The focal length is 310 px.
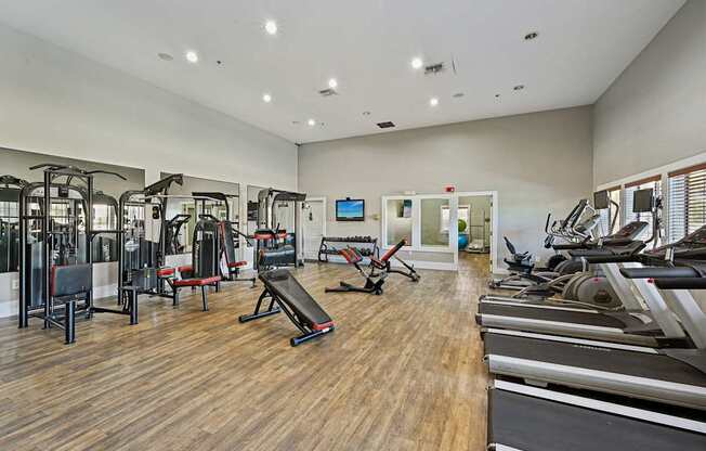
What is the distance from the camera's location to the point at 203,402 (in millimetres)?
2242

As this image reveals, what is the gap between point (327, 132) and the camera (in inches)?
360

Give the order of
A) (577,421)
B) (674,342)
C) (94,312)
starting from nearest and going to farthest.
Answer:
(577,421) < (674,342) < (94,312)

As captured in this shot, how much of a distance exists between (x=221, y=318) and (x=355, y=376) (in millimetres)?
2336

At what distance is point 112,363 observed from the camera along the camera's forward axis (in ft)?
9.29

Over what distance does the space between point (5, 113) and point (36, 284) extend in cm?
235

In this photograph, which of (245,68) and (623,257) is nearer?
(623,257)

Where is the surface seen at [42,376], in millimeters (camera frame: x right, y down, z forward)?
(-2568, 1250, 2590)

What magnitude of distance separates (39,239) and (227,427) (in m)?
4.14

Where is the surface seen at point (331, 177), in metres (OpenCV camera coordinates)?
(-0.67, -1.53, 9.96)

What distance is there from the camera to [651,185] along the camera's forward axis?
4.59m

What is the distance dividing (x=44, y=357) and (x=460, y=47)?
6.23m

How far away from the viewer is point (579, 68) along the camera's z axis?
538cm

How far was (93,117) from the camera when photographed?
510 cm

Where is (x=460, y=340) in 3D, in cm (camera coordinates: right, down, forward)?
(116, 124, 337)

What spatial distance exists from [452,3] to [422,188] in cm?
538

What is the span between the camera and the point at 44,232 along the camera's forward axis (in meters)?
3.80

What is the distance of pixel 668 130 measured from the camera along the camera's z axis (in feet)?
13.4

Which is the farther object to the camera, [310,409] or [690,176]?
[690,176]

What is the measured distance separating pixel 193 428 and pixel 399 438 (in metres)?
1.28

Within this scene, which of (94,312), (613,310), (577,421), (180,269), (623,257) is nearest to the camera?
(577,421)

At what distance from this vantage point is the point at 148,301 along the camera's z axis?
5.08 meters
